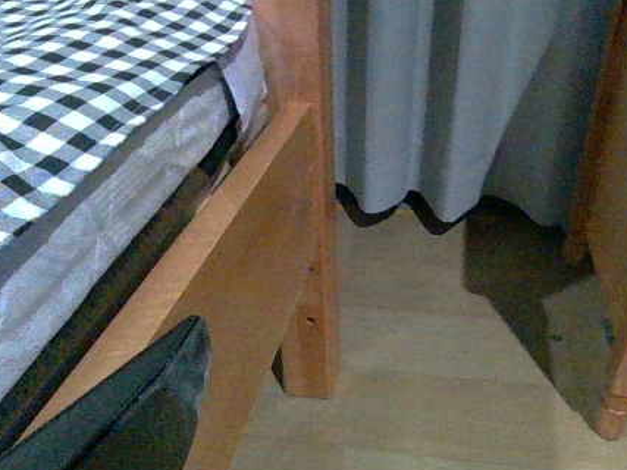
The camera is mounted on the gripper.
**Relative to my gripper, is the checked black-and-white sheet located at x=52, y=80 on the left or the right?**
left

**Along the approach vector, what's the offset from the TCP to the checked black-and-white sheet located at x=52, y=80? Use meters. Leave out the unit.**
0.209

